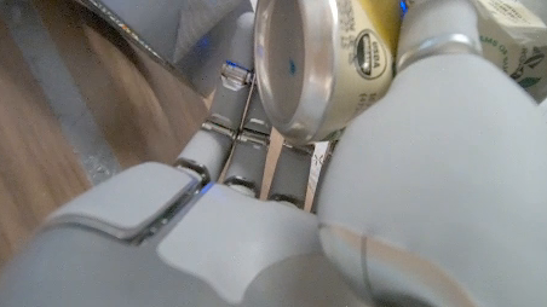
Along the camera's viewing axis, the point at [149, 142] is 7 inches out.
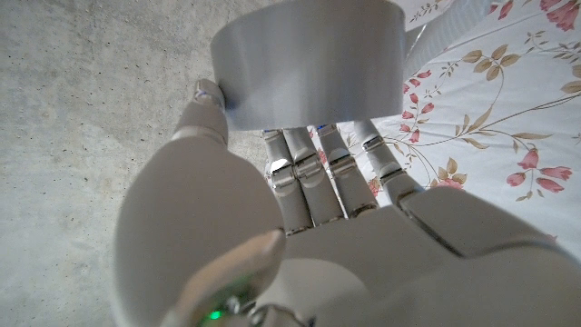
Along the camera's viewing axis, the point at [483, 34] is 14 inches out.
